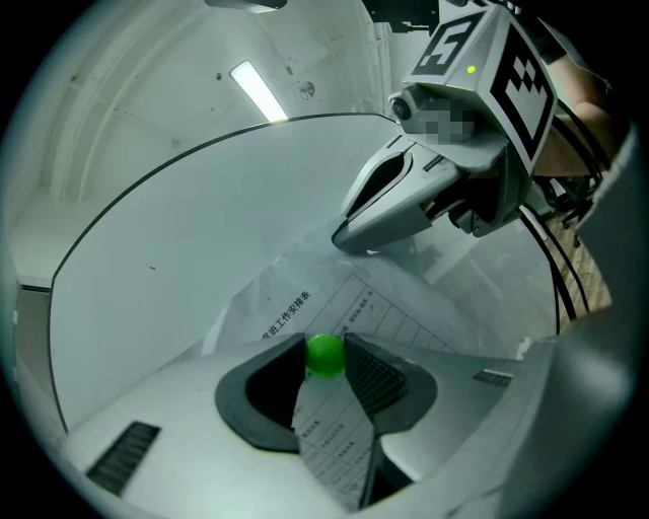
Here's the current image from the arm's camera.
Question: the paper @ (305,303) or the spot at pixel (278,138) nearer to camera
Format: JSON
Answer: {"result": "paper @ (305,303)"}

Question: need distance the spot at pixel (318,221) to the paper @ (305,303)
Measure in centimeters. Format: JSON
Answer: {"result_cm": 8.4}

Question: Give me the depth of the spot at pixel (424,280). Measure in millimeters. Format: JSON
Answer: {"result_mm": 133}

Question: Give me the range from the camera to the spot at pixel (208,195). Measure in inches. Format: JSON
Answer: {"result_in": 6.4}

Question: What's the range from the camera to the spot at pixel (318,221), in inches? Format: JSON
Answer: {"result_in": 6.1}

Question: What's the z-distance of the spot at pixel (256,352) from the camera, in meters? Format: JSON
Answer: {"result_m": 0.066}

